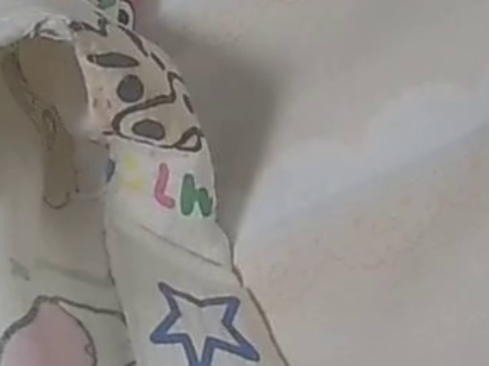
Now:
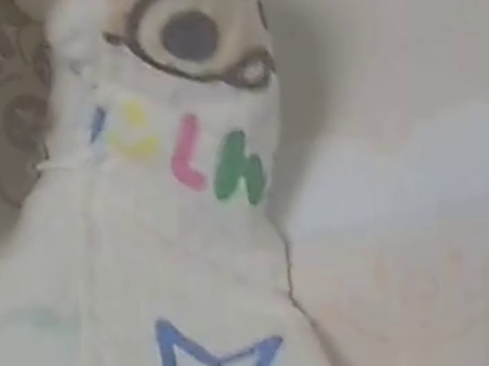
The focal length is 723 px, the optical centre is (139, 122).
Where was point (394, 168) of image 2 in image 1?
[258, 195]
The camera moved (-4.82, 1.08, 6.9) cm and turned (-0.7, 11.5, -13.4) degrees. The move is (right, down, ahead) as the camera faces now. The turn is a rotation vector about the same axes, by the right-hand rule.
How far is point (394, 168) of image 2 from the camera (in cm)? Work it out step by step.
Same point in image 1: (258, 195)
Lens distortion: too large to triangulate
Depth ~ 10.4 cm
